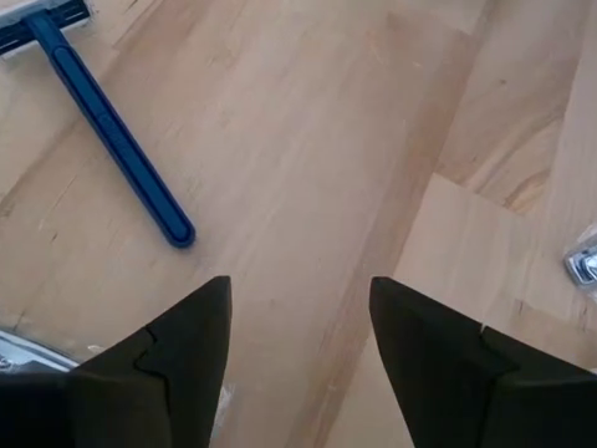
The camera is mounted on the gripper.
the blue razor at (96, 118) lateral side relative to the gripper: left
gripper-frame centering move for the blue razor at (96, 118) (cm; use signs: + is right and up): (-7.2, 4.3)
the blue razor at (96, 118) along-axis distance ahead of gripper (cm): 5.2
